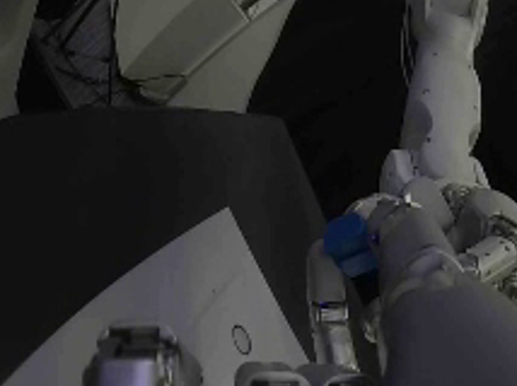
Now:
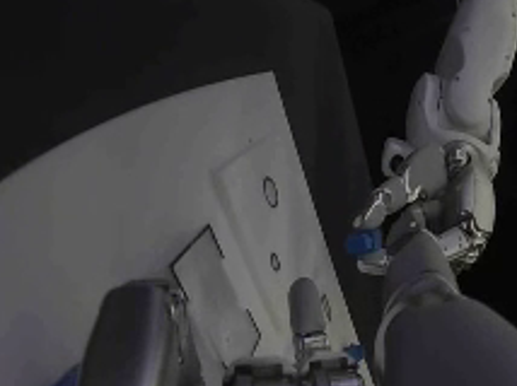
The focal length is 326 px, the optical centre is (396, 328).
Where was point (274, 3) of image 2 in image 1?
[225, 132]
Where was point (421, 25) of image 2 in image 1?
[373, 108]
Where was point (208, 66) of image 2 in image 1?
[161, 225]
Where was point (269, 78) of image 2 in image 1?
[226, 215]
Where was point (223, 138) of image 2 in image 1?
[187, 298]
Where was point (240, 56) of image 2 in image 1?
[194, 203]
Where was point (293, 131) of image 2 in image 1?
[261, 260]
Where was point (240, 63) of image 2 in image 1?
[194, 210]
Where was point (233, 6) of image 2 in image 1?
[179, 151]
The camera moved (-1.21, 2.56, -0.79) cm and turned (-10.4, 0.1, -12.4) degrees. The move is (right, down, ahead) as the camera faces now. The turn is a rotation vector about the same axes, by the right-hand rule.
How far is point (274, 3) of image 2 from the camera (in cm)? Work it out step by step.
In image 1: (225, 132)
Lens distortion: too large to triangulate
Depth by eye ≈ 29.3 cm
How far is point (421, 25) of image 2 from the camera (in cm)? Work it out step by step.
In image 1: (373, 108)
Lens distortion: too large to triangulate
Depth by eye ≈ 91.4 cm
